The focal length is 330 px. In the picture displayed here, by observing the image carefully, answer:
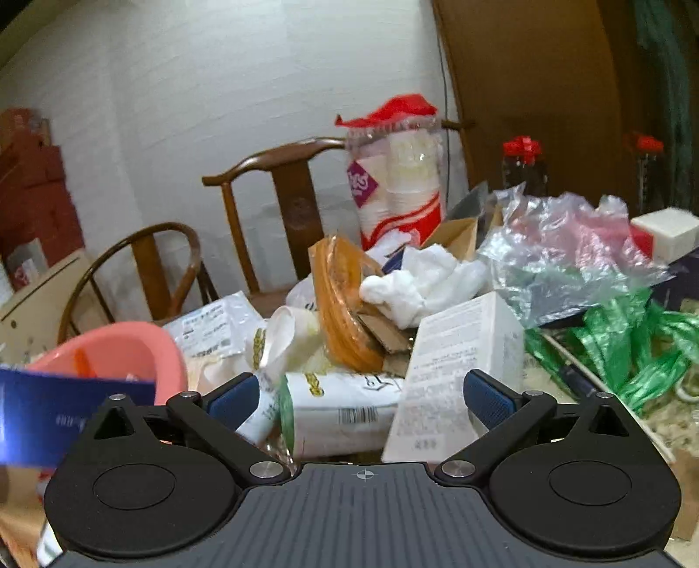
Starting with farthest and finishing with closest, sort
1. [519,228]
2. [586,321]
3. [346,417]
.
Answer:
1. [519,228]
2. [586,321]
3. [346,417]

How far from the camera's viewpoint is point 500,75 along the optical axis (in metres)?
0.888

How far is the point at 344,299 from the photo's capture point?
24.2cm

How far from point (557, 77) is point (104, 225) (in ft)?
5.792

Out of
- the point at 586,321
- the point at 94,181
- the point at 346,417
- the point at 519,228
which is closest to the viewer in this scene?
the point at 346,417

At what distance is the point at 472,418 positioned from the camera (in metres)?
0.144

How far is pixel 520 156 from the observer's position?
365mm

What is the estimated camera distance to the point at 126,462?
5.3 cm

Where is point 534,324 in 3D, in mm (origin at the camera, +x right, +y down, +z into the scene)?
(120, 20, 207)

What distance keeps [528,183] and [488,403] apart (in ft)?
1.225

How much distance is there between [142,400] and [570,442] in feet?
0.675

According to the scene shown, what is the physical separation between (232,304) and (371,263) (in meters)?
0.247

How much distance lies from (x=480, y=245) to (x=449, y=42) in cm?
132.6

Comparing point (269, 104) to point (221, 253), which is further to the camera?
point (221, 253)

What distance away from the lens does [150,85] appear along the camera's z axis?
885 mm

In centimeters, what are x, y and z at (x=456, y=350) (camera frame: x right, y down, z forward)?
(5.5, 3.2, 18.4)

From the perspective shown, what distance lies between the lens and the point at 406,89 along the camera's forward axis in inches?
44.65

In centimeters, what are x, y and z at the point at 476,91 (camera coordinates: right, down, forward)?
(45.0, -80.7, 105.3)

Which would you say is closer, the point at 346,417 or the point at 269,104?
the point at 346,417

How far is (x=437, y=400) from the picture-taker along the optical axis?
0.561ft

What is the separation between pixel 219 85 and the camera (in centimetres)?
95.0

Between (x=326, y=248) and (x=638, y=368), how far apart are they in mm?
283
